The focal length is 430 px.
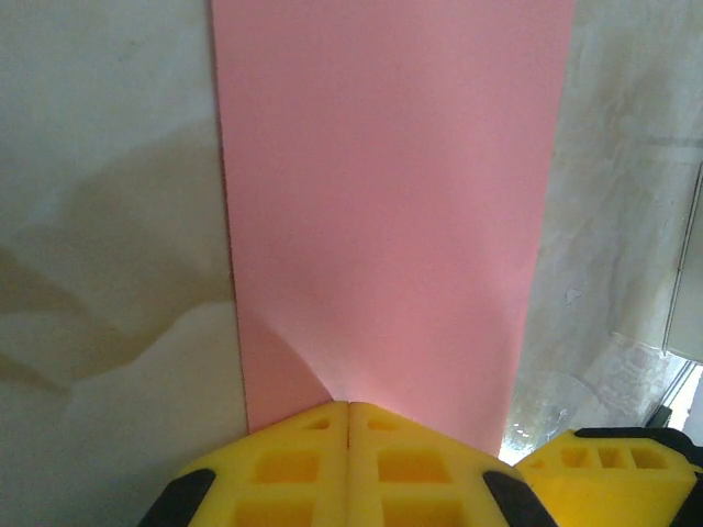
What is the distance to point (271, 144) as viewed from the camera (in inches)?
2.54

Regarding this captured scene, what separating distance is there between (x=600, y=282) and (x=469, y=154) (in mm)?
128

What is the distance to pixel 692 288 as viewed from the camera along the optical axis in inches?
11.54

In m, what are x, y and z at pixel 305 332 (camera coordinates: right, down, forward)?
(-0.007, 0.012, 0.080)

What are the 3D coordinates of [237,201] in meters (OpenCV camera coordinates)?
(-0.016, -0.010, 0.064)

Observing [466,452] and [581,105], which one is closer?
[466,452]

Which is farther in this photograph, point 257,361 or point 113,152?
point 257,361

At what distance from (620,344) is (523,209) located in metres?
0.17

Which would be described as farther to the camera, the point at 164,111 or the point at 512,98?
the point at 512,98

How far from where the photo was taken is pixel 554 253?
145 millimetres

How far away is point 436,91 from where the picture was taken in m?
0.09

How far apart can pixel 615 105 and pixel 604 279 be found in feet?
0.26

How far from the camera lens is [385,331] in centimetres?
9.6

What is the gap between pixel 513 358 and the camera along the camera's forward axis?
14.8 cm

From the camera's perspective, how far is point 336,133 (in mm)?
72

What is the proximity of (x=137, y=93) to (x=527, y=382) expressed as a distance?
161mm

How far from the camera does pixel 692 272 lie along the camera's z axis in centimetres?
28.8
